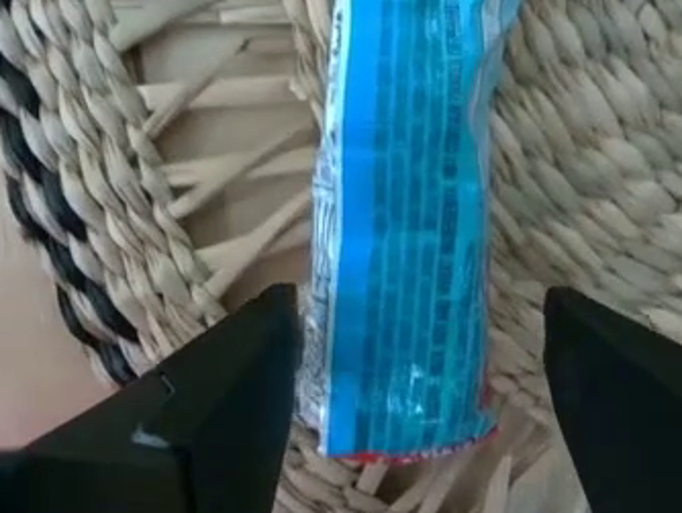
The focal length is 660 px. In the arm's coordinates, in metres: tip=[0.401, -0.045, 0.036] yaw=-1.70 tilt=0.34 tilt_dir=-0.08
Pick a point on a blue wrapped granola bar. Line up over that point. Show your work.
Blue wrapped granola bar: pixel (405, 174)
Going straight down, the gripper lands at: (421, 313)
Error right in the image ≈ -0.003 m
Error up in the image ≈ 0.023 m
Image right, in the arm's axes = (cos(yaw), sin(yaw)) = (cos(-1.70), sin(-1.70)) = (-0.129, -0.992)
Image up, in the arm's axes = (-sin(yaw), cos(yaw)) = (0.992, -0.129)
Move = error right × image right + error up × image up = -0.003 × (-0.129, -0.992) + 0.023 × (0.992, -0.129) = (0.023, 0.000) m
New position = tip + move = (0.401, -0.045) + (0.023, 0.000) = (0.424, -0.045) m
Length of the move = √(0.023² + 0.000²) = 0.023 m
Lined up to begin with (within 0.02 m)? 0.023 ≥ 0.02, so no
